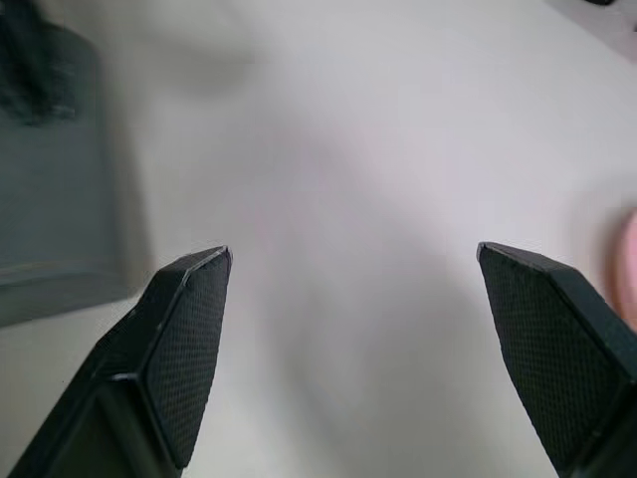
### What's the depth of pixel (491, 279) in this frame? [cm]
9.4 centimetres

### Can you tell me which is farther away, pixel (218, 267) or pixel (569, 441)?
Pixel (218, 267)

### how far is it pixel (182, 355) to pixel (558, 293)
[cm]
6.6 centimetres

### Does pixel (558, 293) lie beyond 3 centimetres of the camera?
Yes

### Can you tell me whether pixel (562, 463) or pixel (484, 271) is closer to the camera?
Pixel (562, 463)

